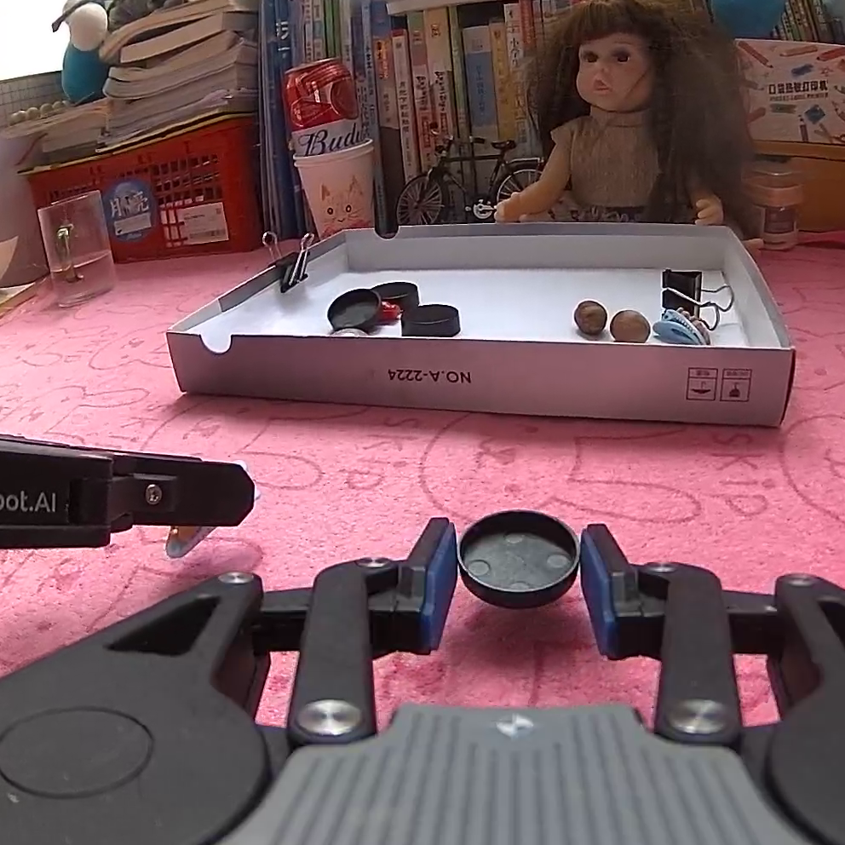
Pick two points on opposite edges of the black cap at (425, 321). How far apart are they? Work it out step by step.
Physical size ≈ 3.3 cm
Edge pixels: (401, 321), (459, 321)
Apparent size = 459 - 401 = 58 px
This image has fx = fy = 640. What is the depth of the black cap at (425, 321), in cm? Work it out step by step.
Distance = focal length × physical size / apparent size = 640 × 3.3 / 58 = 36.4 cm
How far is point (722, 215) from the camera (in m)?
0.441
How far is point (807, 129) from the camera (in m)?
0.513
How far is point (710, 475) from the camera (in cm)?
22.8
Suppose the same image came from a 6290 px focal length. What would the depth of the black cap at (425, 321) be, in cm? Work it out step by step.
Distance = focal length × physical size / apparent size = 6290 × 3.3 / 58 = 357.9 cm
